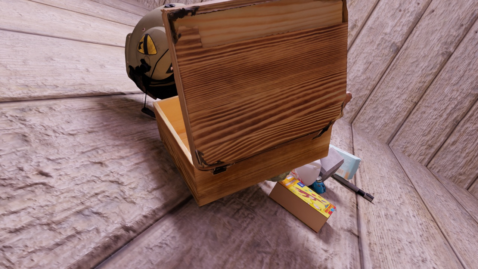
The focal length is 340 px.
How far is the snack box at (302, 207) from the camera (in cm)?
75.5
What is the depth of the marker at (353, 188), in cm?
110.9
